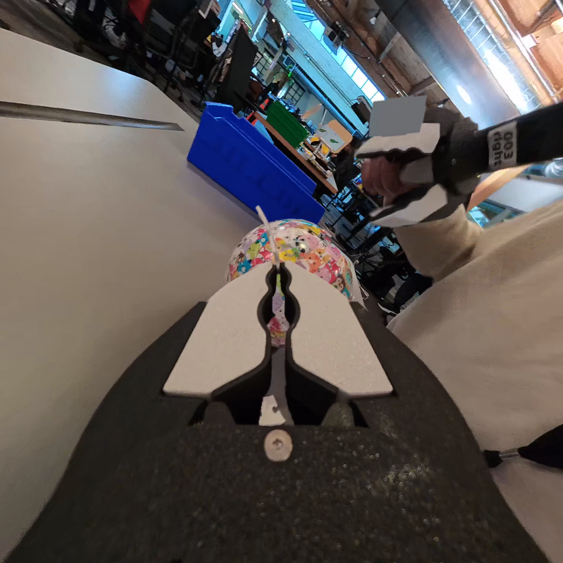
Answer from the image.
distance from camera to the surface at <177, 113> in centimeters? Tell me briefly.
Its depth is about 59.8 centimetres.
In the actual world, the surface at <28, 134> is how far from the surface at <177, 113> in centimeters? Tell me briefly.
My estimate is 45.5 centimetres.
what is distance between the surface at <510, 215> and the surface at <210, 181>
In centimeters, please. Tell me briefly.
Roughly 593.4 centimetres.
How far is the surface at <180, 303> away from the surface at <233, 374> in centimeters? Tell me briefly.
Around 18.0 centimetres.
